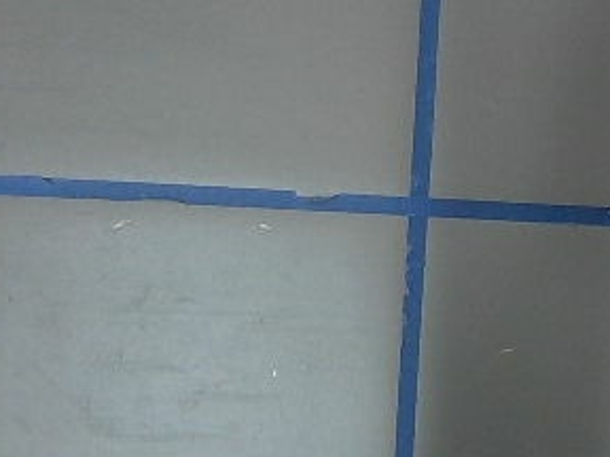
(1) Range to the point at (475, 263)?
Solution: 51.3 cm
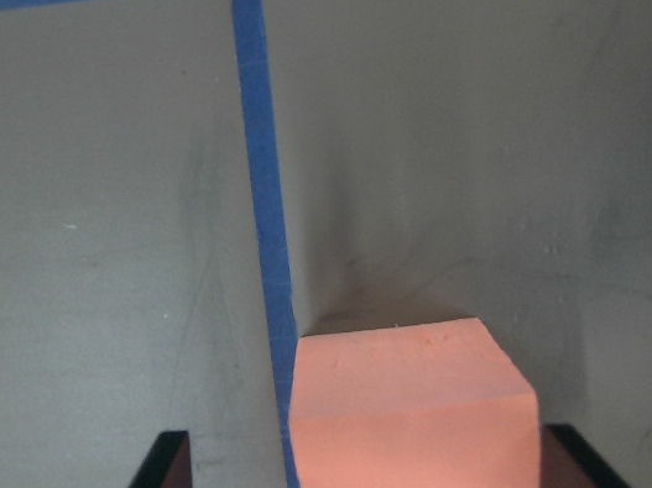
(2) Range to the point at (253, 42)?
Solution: 18.5 cm
